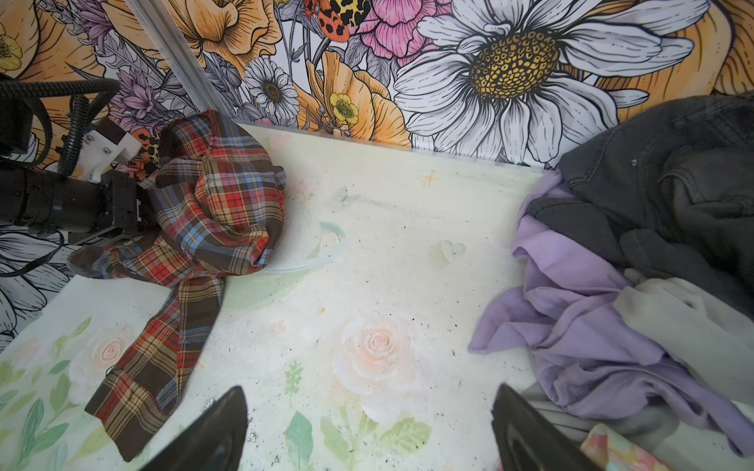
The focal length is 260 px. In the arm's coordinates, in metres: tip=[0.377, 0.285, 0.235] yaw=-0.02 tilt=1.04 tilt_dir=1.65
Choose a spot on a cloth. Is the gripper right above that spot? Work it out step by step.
Cloth: at (216, 188)
Where the gripper would land: (400, 417)
Error right in the picture ≈ -0.225 m
Error up in the picture ≈ 0.247 m
Picture right, in the arm's axes = (cos(yaw), sin(yaw)) = (cos(-0.02), sin(-0.02)) = (1.000, -0.020)
Picture up, in the arm's axes = (-sin(yaw), cos(yaw)) = (0.020, 1.000)
Move = error right * picture right + error up * picture up = -0.225 * (1.000, -0.020) + 0.247 * (0.020, 1.000) = (-0.220, 0.252) m
Goal = tip + move = (0.377, 0.285) + (-0.220, 0.252) = (0.157, 0.537) m
Distance to move = sqrt((-0.220)^2 + 0.252^2) = 0.335 m
Lined up (within 0.02 m)? 0.335 >= 0.02, so no
